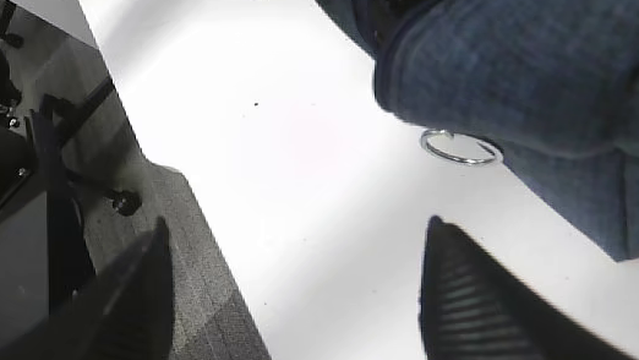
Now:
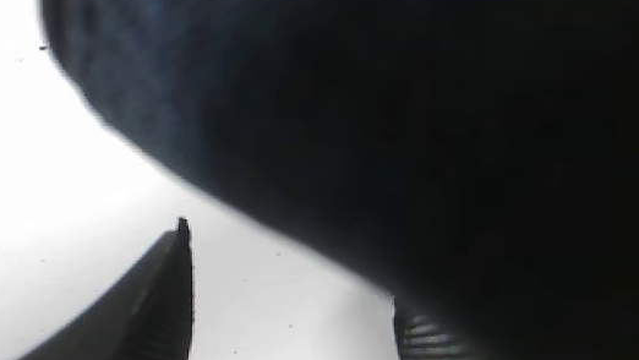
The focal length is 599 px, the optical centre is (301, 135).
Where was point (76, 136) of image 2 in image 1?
[301, 158]
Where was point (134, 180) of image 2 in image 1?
[351, 177]
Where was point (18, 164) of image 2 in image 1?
[269, 186]
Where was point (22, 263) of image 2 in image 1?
[294, 247]
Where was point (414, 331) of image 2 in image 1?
on the gripper
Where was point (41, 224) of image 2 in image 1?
[297, 220]
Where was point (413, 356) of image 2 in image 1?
on the gripper
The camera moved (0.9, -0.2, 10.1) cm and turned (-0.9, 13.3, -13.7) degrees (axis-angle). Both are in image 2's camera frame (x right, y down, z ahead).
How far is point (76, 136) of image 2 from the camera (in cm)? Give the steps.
In image 1: (301, 158)
Lens distortion: small
With the camera's turn undone = (301, 158) rotated by (0.9, -13.3, 13.7) degrees = (156, 132)
Parallax in x = 156 − 76 = 80 px
Pixels from centre = 156 − 301 = -145 px
Depth = (focal length × move right − pixels from centre × move ahead) ÷ parallax = (599 × 0.9 − (-145) × 10.1) ÷ 80 = (539.1 − (-1464.5)) ÷ 80 = 2003.6 ÷ 80 = 25.0 cm
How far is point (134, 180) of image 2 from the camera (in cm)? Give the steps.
In image 1: (351, 177)
Lens distortion: small
With the camera's turn undone = (351, 177) rotated by (0.9, -13.3, 13.7) degrees = (202, 162)
Parallax in x = 202 − 134 = 68 px
Pixels from centre = 202 − 301 = -99 px
Depth = (focal length × move right − pixels from centre × move ahead) ÷ parallax = (599 × 0.9 − (-99) × 10.1) ÷ 68 = (539.1 − (-999.9)) ÷ 68 = 1539 ÷ 68 = 22.6 cm
